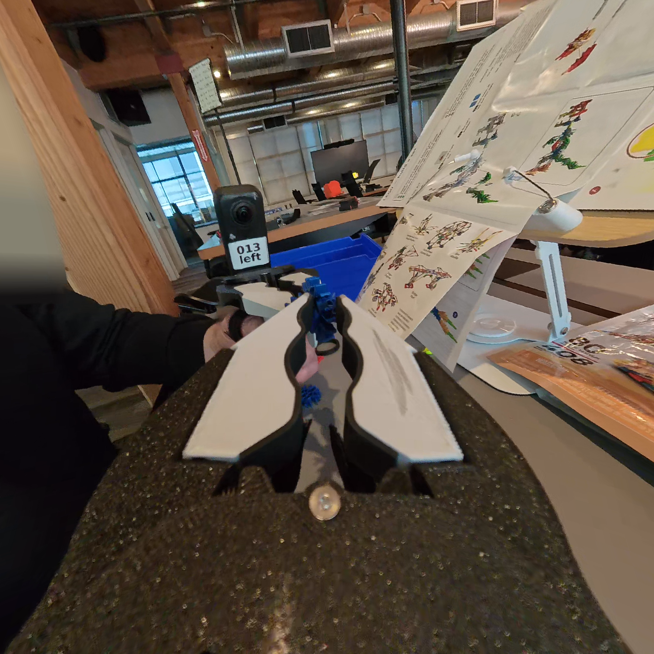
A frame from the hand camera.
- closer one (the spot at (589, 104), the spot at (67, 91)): the spot at (589, 104)
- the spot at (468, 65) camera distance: 42.9cm
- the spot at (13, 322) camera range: 29.8cm
